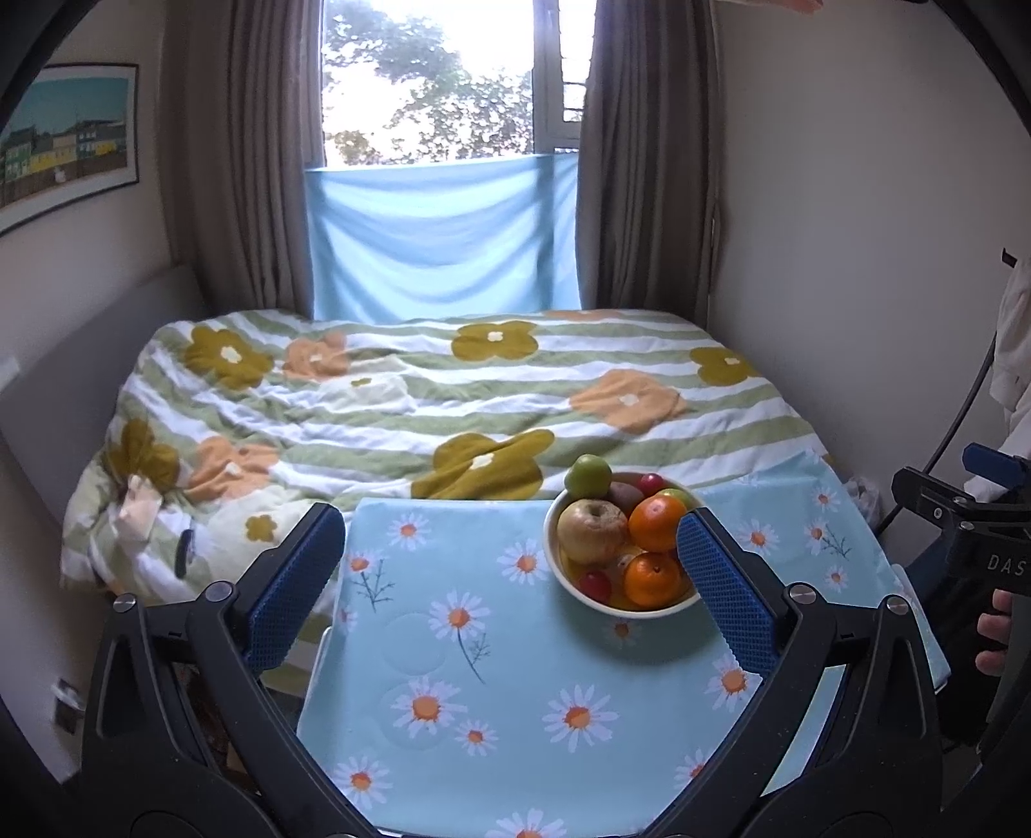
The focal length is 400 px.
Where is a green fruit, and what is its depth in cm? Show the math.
Location: (588, 476)
Edges: (564, 478), (613, 476)
Span in the image = √((613 - 564)² + (478 - 476)²) = 49 px
True span ≈ 5.3 cm
Depth = focal length · true span / span in the image = 400 · 5.3 / 49 = 43.3 cm
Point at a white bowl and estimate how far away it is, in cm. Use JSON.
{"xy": [568, 584], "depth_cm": 34.2}
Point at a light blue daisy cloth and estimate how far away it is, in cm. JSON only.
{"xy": [503, 697], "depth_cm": 27.4}
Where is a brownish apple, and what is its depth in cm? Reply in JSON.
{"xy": [591, 530], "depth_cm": 35.7}
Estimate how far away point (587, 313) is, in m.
1.400
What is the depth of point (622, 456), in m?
0.798
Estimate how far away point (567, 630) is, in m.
0.332
